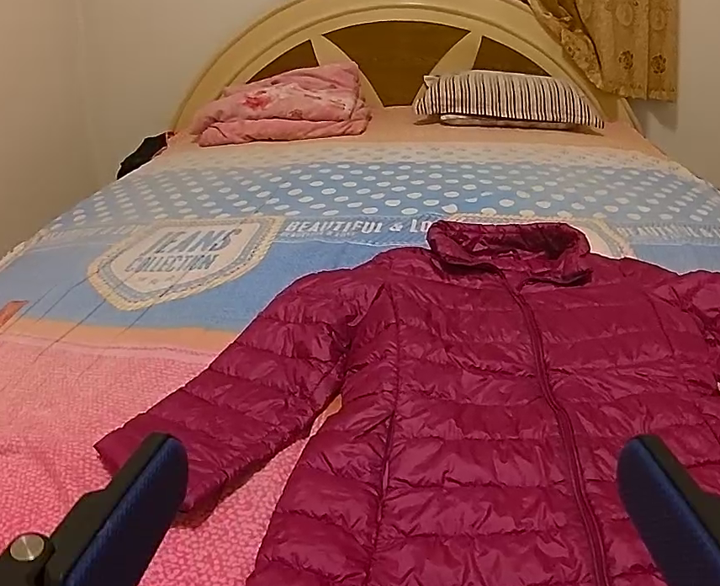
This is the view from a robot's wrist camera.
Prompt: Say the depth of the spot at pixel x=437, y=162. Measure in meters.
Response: 1.251 meters.

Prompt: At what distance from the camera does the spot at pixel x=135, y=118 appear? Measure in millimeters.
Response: 2147 millimeters.

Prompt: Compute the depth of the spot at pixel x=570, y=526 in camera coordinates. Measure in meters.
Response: 0.314 meters.

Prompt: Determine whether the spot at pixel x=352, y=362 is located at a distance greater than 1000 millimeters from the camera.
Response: No.

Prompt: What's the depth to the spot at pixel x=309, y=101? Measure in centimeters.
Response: 158.7 centimeters.

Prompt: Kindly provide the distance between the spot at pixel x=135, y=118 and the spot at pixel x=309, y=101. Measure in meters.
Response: 1.067 meters.

